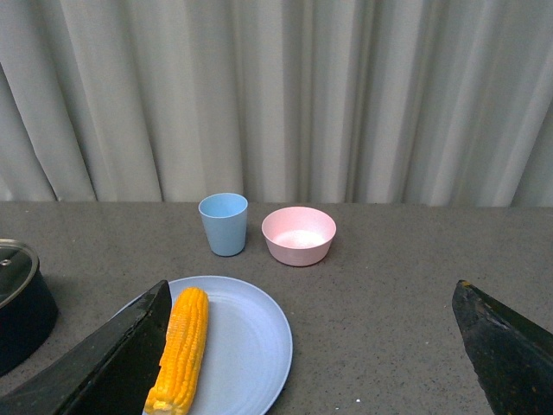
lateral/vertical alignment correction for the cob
105 mm left; 231 mm down

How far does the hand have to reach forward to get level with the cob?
111 mm

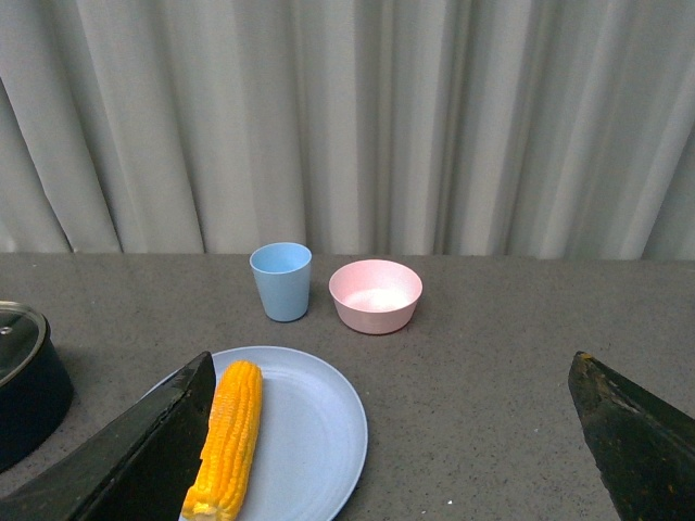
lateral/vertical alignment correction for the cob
105 mm left; 231 mm down

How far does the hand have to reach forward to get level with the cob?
111 mm

